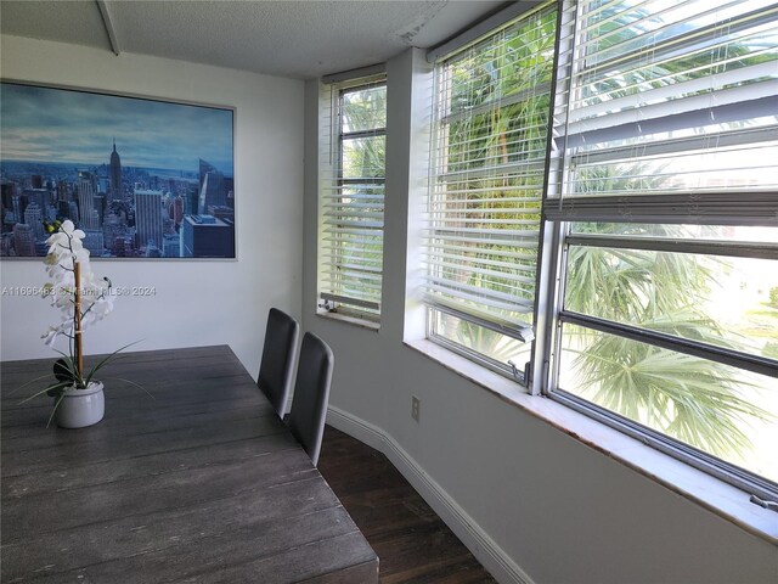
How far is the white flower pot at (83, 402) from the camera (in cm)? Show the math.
Edges: (55, 410), (105, 410)
Actual size ~ 14.9 cm
Size in the image = 105 - 55 = 50 px
Focal length ~ 470 px
Depth = focal length * actual size / size in the image = 470 * 14.9 / 50 = 140.1 cm
